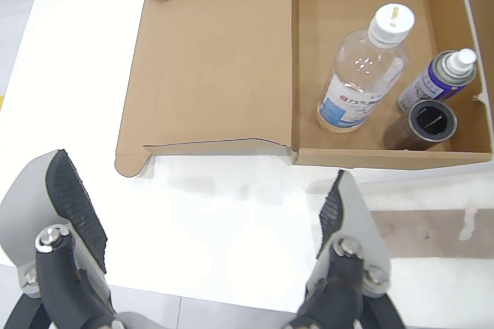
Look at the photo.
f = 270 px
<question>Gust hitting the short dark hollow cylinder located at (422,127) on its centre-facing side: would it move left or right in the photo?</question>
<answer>right</answer>
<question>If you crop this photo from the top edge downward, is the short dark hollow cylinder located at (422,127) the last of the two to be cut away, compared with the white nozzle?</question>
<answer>yes</answer>
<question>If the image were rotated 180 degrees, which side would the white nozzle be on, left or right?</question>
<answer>left</answer>
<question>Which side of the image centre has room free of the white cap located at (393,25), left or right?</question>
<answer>left</answer>
